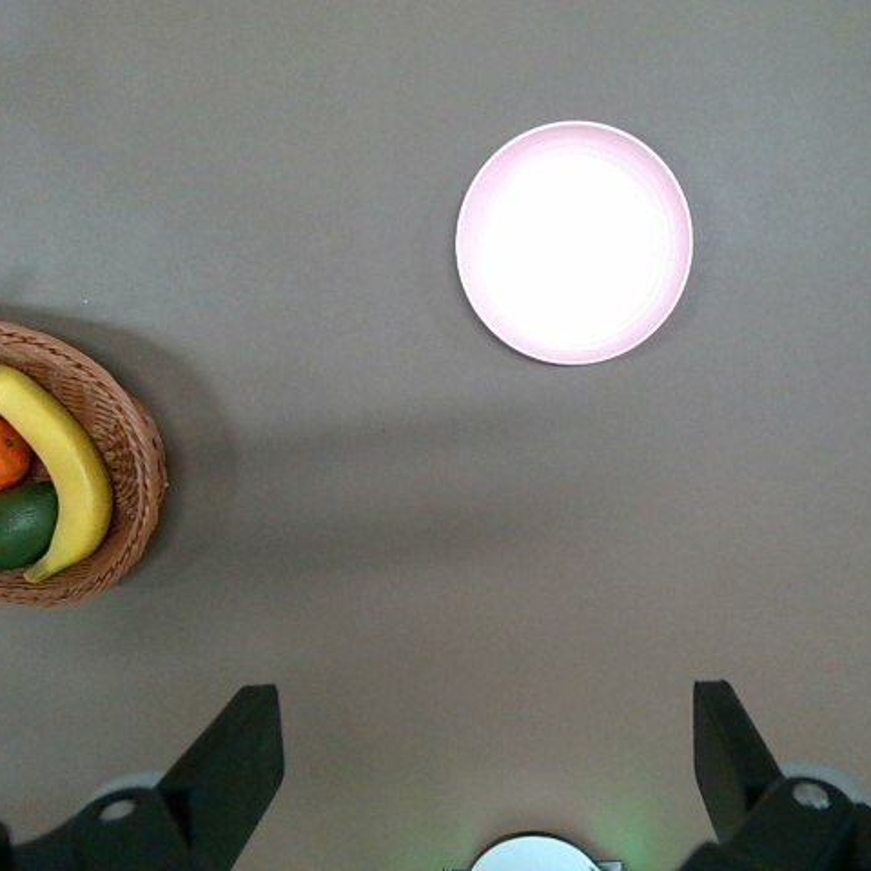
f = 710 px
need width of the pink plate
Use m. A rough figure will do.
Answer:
Somewhere near 0.20 meters.
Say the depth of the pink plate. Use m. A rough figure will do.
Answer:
Approximately 0.59 meters.
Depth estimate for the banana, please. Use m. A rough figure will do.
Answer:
It's about 0.60 meters away.
